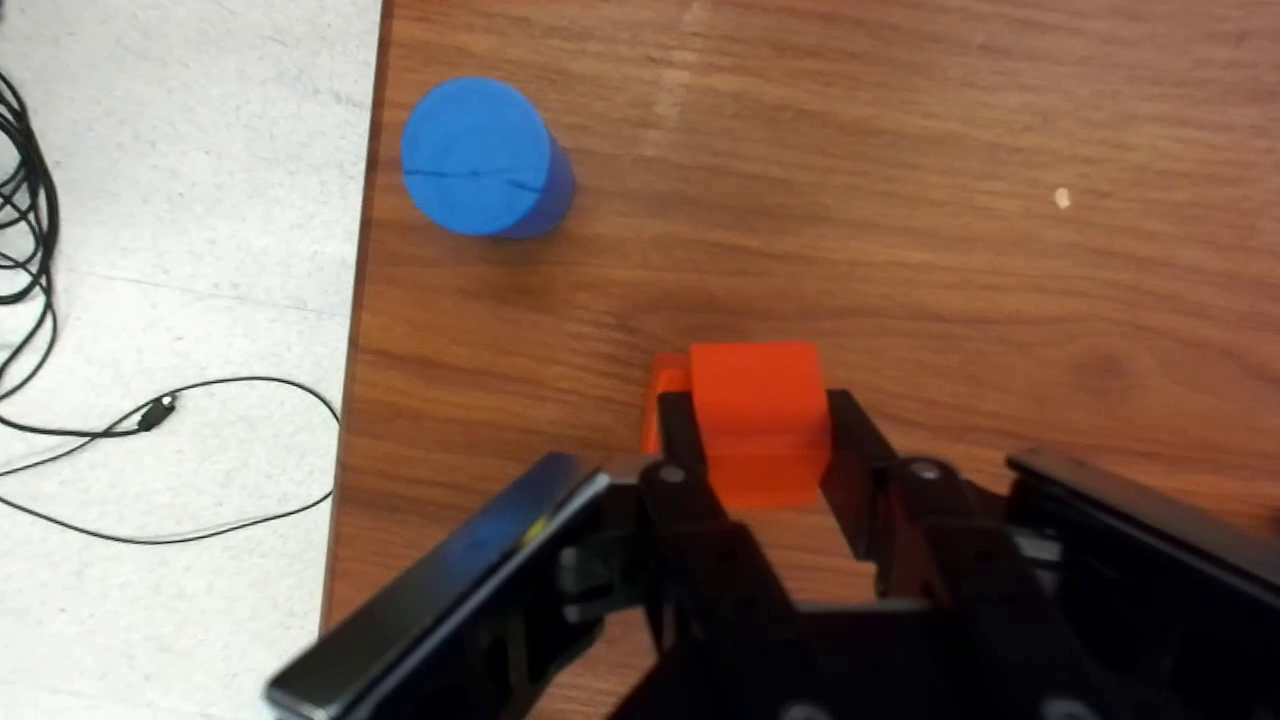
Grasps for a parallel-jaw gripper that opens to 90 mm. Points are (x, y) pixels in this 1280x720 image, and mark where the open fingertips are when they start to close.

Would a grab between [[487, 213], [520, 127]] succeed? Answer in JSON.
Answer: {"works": false, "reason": "too_narrow"}

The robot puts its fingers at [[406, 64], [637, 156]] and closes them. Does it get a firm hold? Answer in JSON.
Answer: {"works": true}

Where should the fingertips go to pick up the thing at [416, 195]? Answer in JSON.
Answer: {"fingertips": [[457, 272], [551, 64]]}

